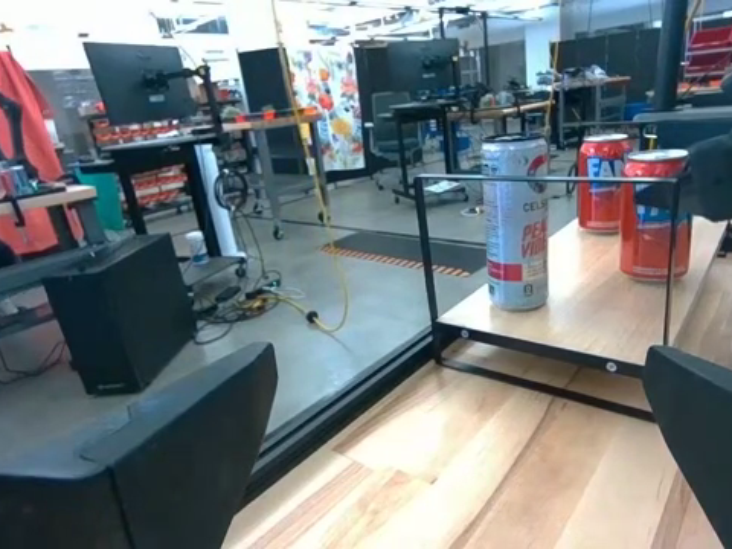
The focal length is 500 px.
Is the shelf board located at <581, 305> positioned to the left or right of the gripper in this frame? Right, no doubt.
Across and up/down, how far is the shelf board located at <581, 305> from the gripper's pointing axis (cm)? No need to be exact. Shift 14 centimeters to the right and 12 centimeters down.
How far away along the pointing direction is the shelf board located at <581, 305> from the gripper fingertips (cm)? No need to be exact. 32 centimeters.
